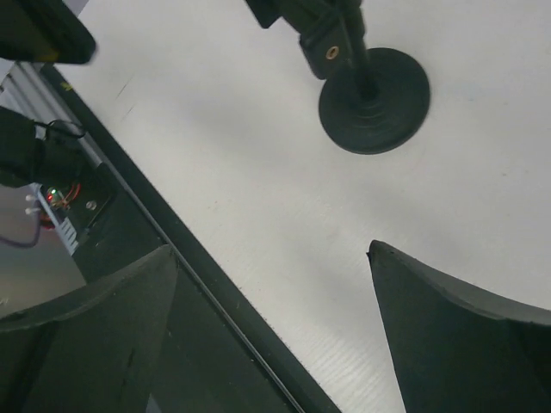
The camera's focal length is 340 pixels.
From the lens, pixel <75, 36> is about 13.5cm away.
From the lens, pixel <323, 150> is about 36.0cm away.
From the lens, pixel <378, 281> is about 14.0cm away.
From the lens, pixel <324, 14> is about 16.8cm away.
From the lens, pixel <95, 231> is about 47.3cm away.
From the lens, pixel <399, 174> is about 32.4cm away.
